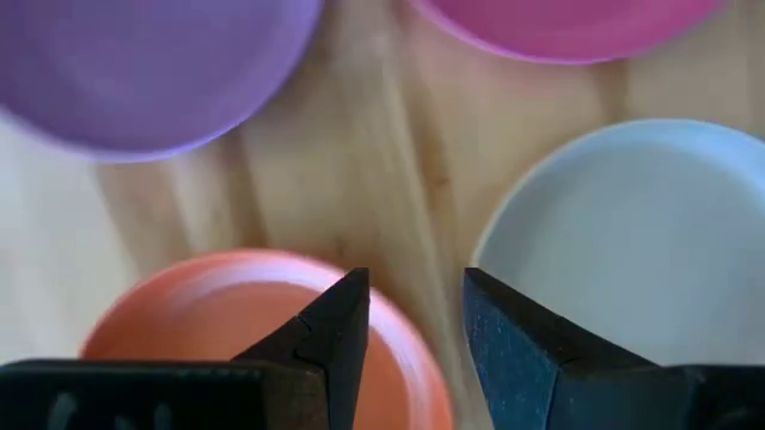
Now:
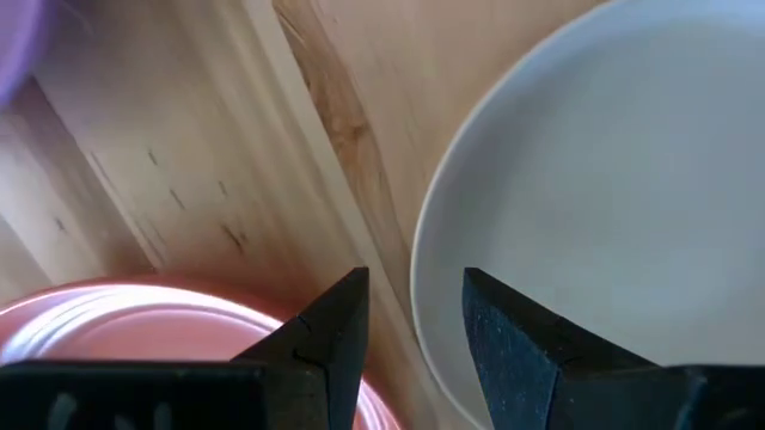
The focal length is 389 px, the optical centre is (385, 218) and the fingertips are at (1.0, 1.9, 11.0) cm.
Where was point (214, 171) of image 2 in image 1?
[337, 194]
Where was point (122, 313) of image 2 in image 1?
[244, 285]
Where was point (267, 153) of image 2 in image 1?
[377, 187]
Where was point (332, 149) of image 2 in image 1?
[422, 191]
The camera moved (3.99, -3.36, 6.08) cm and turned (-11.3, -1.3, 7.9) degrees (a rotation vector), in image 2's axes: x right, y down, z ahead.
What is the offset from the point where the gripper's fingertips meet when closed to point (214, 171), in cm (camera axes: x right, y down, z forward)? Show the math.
Match in image 1: (337, 194)
Lens distortion: small
Corrected for the turn = (337, 194) rotated by (11.3, 1.3, -7.9) degrees = (336, 122)
Disparity in x = 336 - 214 = 122 px
Pixels from centre = 336 - 385 = -49 px
Depth = (focal length × move right - pixels from centre × move ahead) / disparity = (389 × 3.99 - (-49) × 6.08) / 122 = (1552.11 - (-297.92)) / 122 = 1850.03 / 122 = 15.2 cm
Right of the camera = (x - centre x) × depth / focal length = (214 - 385) × 15.2 / 389 = -6.7 cm
Down from the camera = (y - centre y) × depth / focal length = (171 - 218) × 15.2 / 389 = -1.8 cm
From the fingertips = (right, down, depth) - fingertips = (-6.7, -1.8, 15.2) - (1.0, 1.9, 11.0) = (-7.7, -3.7, 4.2) cm
Between the fingers? no
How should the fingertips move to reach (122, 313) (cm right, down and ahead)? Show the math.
Match in image 1: (244, 285)
Lens distortion: small
Corrected for the turn = (244, 285) rotated by (11.3, 1.3, -7.9) degrees = (261, 225)
Disparity in x = 261 - 122 = 139 px
Pixels from centre = 261 - 385 = -124 px
Depth = (focal length × move right - pixels from centre × move ahead) / disparity = (389 × 3.99 - (-124) × 6.08) / 139 = (1552.11 - (-753.92)) / 139 = 2306.03 / 139 = 16.6 cm
Right of the camera ≈ -11.4 cm
Down from the camera ≈ 4.1 cm
From the fingertips = (right, down, depth) - fingertips = (-11.4, 4.1, 16.6) - (1.0, 1.9, 11.0) = (-12.4, 2.2, 5.6) cm
Between the fingers? no
